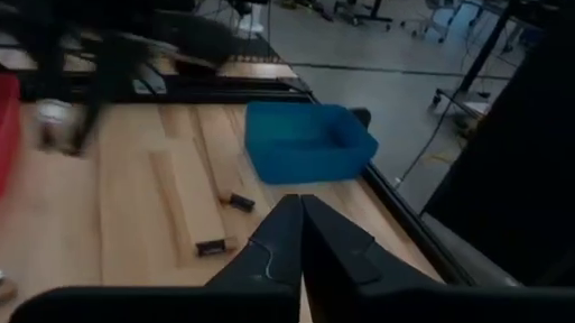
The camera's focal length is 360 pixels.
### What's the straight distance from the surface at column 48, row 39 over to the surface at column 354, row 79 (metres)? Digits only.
3.11

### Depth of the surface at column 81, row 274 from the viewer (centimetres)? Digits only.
35

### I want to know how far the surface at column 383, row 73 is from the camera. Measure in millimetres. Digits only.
3450

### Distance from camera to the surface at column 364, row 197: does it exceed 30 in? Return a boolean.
false

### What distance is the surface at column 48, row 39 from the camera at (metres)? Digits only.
0.21

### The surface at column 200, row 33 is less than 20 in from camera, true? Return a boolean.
true

